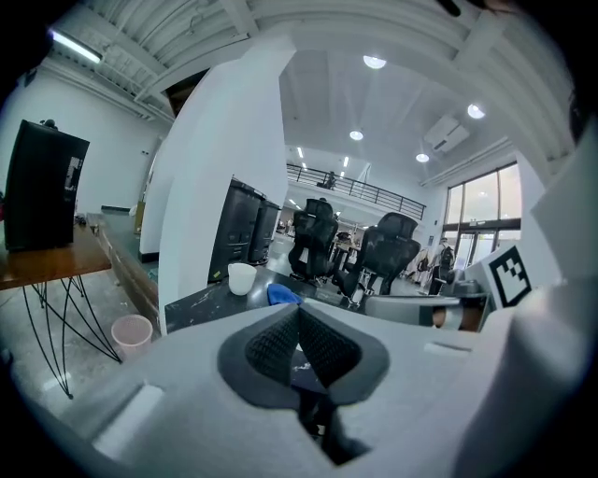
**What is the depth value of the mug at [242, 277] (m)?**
I'd say 0.38m.

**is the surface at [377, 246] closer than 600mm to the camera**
No

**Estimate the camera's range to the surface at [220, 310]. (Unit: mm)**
300mm, roughly.

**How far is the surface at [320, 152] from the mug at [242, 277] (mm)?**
Close to 7007mm.

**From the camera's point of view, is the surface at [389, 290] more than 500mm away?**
Yes

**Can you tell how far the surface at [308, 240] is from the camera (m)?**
Estimated at 1.53m.

